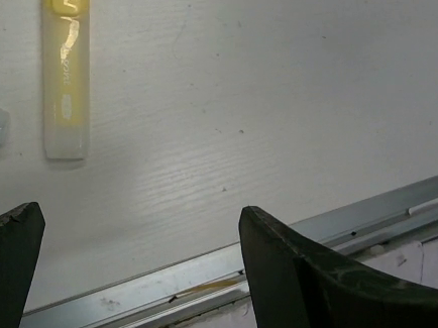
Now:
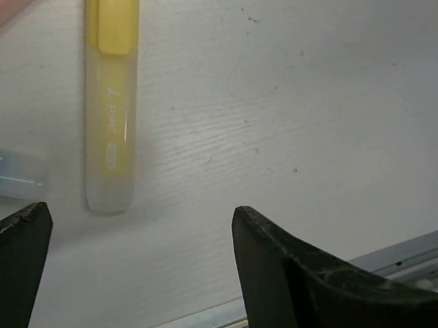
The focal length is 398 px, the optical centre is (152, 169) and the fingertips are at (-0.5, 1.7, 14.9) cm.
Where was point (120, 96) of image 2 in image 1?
[73, 52]
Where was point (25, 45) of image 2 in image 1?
out of view
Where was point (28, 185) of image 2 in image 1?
out of view
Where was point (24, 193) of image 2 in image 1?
out of view
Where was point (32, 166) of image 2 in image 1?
out of view
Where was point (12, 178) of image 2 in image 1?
out of view
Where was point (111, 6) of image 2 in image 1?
out of view
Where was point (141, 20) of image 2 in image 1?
out of view
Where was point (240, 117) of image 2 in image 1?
[187, 80]
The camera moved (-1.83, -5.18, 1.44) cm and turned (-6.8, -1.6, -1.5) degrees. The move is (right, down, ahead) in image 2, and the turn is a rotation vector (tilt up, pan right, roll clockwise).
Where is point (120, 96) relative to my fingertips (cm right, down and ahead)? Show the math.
Same point in image 1: (73, 52)
Lens distortion: small
With the camera's turn undone = (73, 52) rotated by (6.8, 1.6, 1.5) degrees = (85, -3)
Shift in y = -3 − 96 = -99 px
Pixels from centre = -3 − 169 = -172 px
Depth = (focal length × move down − pixels from centre × move ahead) ÷ shift = (398 × (-5.18) − (-172) × 1.44) ÷ (-99) = (-2061.64 − (-247.68)) ÷ (-99) = -1813.96 ÷ (-99) = 18.3 cm
Right of the camera = (x − centre x) × depth ÷ focal length = (120 − 152) × 18.3 ÷ 398 = -1.5 cm
Down from the camera = (y − centre y) × depth ÷ focal length = (96 − 169) × 18.3 ÷ 398 = -3.4 cm
From the fingertips = (right, down, depth) − fingertips = (-1.5, -3.4, 18.3) − (-0.5, 1.7, 14.9) = (-1.0, -5.1, 3.4) cm
Between the fingers? no
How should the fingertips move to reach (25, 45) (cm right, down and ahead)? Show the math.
Same point in image 1: out of view, so can't triangulate
Depth by eye ≈ 18.0 cm
Right of the camera = (x − centre x) × depth ÷ focal length = (25 − 152) × 18.0 ÷ 398 = -5.7 cm
Down from the camera = (y − centre y) × depth ÷ focal length = (45 − 169) × 18.0 ÷ 398 = -5.6 cm
From the fingertips = (right, down, depth) − fingertips = (-5.7, -5.6, 18.0) − (-0.5, 1.7, 14.9) = (-5.2, -7.3, 3.1) cm
Between the fingers? no
